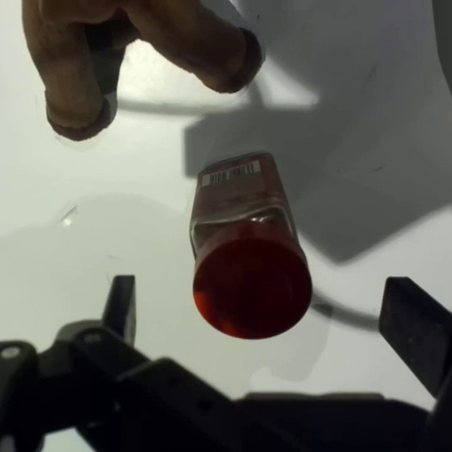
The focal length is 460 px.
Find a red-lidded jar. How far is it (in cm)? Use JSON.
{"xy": [250, 274], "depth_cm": 16.3}
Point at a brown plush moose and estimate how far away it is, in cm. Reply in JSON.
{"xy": [75, 29], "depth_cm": 17.6}
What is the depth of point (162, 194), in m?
0.271
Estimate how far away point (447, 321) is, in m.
0.126
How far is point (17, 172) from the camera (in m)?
0.275
